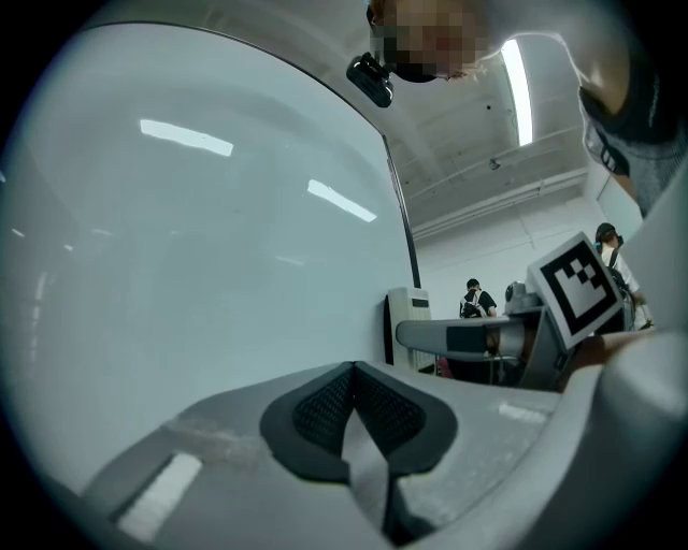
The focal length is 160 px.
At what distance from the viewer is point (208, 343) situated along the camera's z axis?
3.65 inches

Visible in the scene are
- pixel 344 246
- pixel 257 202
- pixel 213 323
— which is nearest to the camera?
pixel 213 323

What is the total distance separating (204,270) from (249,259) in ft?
0.123

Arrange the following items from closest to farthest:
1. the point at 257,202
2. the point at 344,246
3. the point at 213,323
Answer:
the point at 213,323
the point at 257,202
the point at 344,246

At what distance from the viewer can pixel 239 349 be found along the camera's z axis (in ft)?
0.349

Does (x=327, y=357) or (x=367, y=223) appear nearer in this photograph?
(x=327, y=357)

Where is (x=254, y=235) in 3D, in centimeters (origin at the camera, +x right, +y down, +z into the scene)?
(-8.2, -3.7, 13.2)

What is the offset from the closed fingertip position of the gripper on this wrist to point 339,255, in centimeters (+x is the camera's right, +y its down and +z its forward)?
(-1.6, -7.9, 7.9)

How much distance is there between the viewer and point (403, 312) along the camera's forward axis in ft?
0.574

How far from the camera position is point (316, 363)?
0.472 ft

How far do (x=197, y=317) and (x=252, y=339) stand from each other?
4.5cm

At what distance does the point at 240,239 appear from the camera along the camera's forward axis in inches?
4.87

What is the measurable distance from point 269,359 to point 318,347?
0.048 metres

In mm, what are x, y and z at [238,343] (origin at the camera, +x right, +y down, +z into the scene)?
(-83, 51, 107)

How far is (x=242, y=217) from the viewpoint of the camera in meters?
0.127

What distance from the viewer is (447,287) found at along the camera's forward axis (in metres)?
2.633

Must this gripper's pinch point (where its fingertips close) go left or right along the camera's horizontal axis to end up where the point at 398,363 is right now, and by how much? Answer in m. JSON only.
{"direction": "right", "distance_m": 0.054}

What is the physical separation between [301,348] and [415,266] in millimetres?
258

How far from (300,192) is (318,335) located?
0.158m

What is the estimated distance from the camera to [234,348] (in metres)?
0.104

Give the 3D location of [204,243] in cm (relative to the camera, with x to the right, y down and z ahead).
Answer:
(-11.3, -2.7, 10.5)

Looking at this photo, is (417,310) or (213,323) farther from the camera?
(417,310)

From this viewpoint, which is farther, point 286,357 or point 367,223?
point 367,223

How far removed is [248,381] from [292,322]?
0.203ft

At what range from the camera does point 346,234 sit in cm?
20.4

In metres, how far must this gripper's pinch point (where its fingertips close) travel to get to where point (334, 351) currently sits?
0.058
